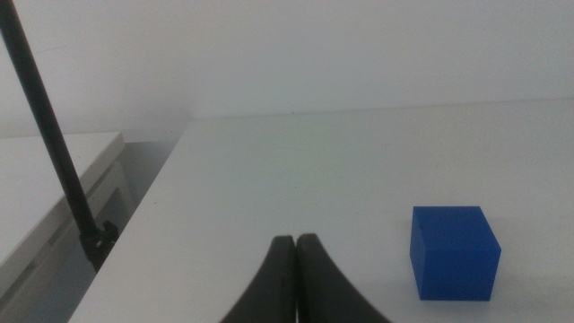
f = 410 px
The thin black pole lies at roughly 41 cm from the camera.
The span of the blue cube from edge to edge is 7 cm.
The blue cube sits 28 cm from the camera.
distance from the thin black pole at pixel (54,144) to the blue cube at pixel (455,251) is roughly 38 cm
